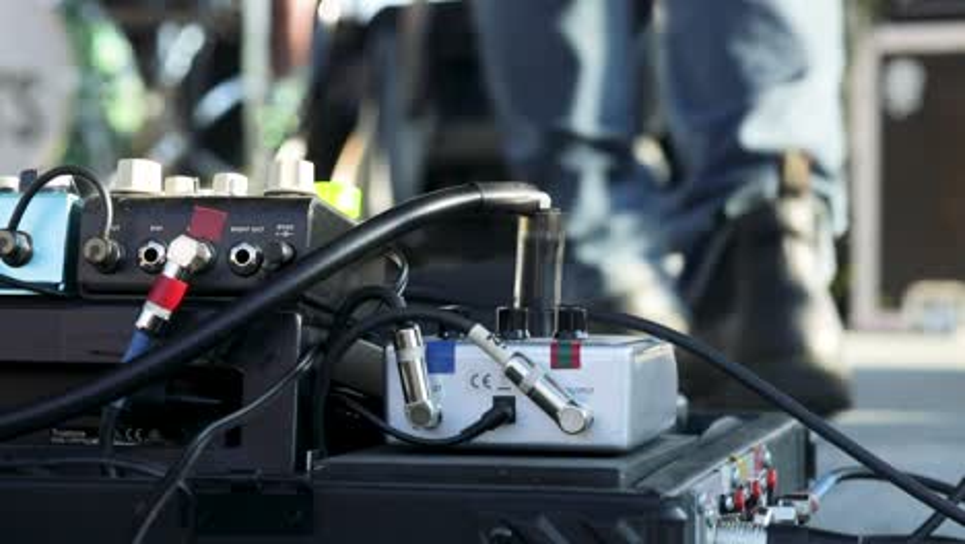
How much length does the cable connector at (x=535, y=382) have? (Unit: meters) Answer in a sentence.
At its longest, the cable connector at (x=535, y=382) measures roughly 0.061 meters.
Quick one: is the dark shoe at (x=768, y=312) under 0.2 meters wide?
Yes
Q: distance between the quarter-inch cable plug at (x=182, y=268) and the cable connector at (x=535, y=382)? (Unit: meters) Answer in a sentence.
Going straight from the quarter-inch cable plug at (x=182, y=268) to the cable connector at (x=535, y=382) covers 0.157 meters.
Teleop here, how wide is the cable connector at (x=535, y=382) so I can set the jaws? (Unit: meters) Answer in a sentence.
Side to side, the width of the cable connector at (x=535, y=382) is about 0.013 meters.
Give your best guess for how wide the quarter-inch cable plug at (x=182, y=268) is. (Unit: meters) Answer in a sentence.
Measured across, the quarter-inch cable plug at (x=182, y=268) comes to 0.013 meters.
